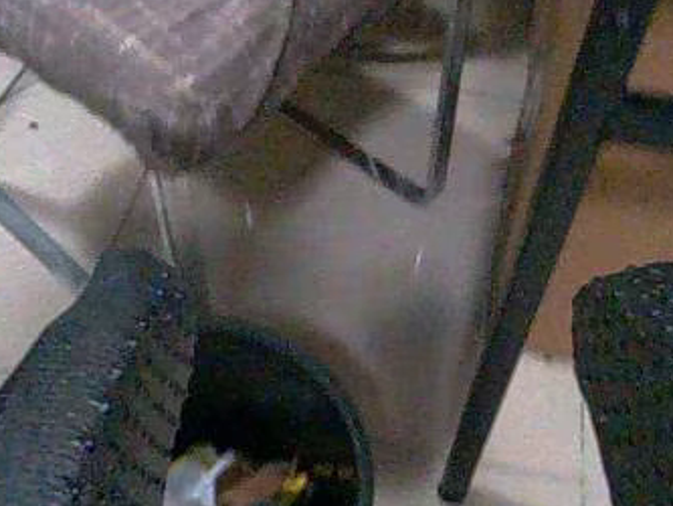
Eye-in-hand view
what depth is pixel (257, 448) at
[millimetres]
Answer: 677 mm
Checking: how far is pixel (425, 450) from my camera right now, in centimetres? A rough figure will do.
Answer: 79 cm
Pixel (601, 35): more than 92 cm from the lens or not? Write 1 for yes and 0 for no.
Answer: 0
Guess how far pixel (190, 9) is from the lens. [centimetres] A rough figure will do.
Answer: 53 cm
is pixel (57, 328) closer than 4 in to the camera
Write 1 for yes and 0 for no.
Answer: 1
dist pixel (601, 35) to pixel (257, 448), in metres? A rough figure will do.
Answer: 0.44 m
